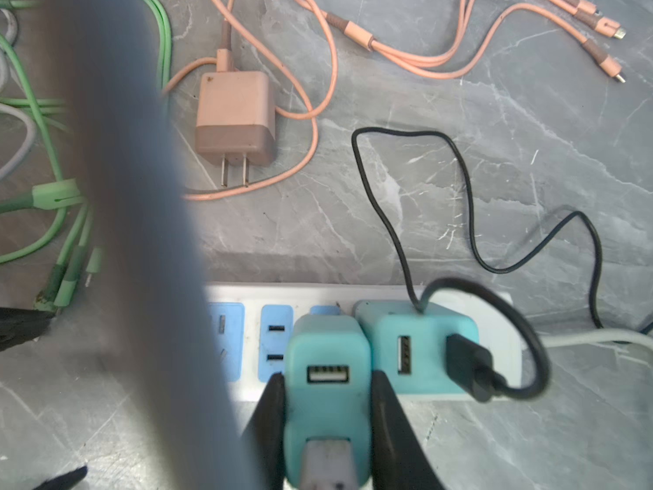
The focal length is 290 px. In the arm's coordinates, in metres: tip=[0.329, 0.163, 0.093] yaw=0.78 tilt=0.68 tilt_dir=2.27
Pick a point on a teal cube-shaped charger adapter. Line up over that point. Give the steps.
Teal cube-shaped charger adapter: pixel (328, 351)
Where the gripper would land: (331, 389)
Gap right in the picture: about -0.002 m
Gap up in the picture: about 0.013 m
Picture right, in the arm's axes = (cos(yaw), sin(yaw)) = (cos(0.78), sin(0.78)) = (0.711, 0.703)
Picture up, in the arm's axes = (-sin(yaw), cos(yaw)) = (-0.703, 0.711)
Move = gap right * picture right + gap up * picture up = -0.002 * (0.711, 0.703) + 0.013 * (-0.703, 0.711) = (-0.011, 0.008) m
New position = tip + move = (0.329, 0.163) + (-0.011, 0.008) = (0.318, 0.171) m
Distance to move = sqrt((-0.011)^2 + 0.008^2) = 0.014 m
Lined up already (within 0.02 m)? 0.014 < 0.02, so yes
